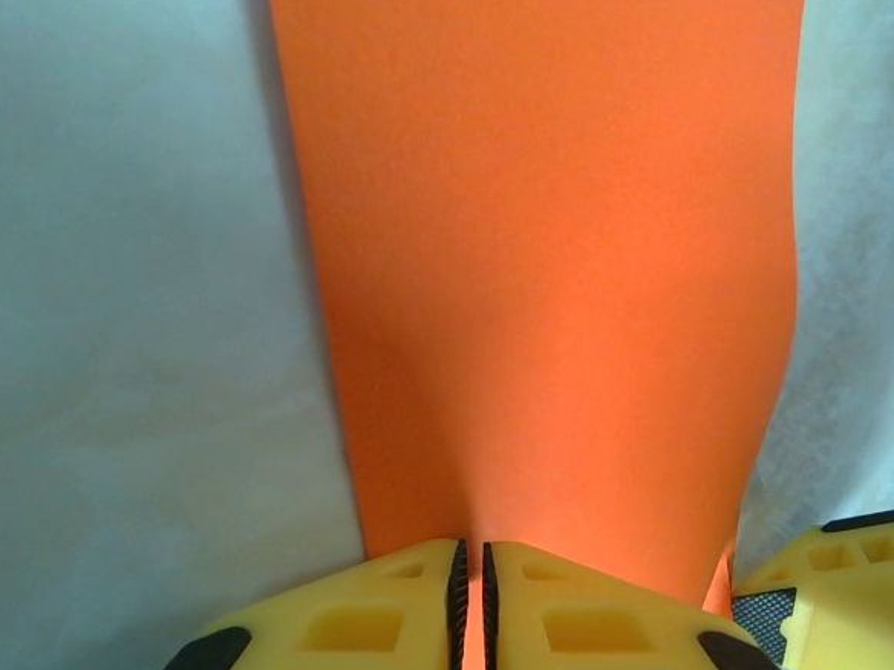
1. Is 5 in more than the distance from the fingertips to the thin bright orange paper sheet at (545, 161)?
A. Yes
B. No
A
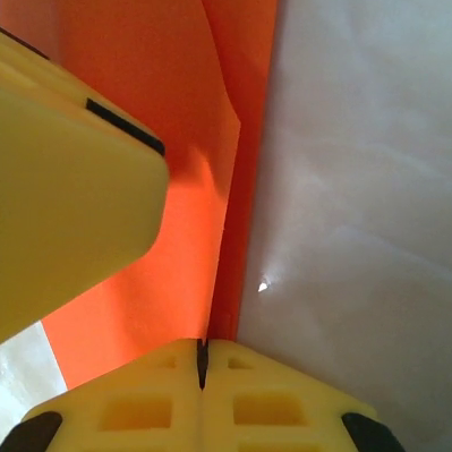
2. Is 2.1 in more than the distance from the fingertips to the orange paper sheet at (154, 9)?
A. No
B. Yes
A
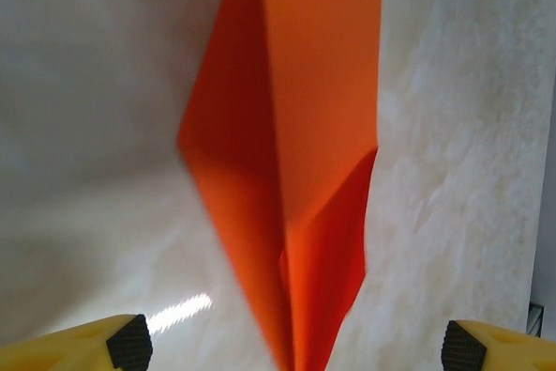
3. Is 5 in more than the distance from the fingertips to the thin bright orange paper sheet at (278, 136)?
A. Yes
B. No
A
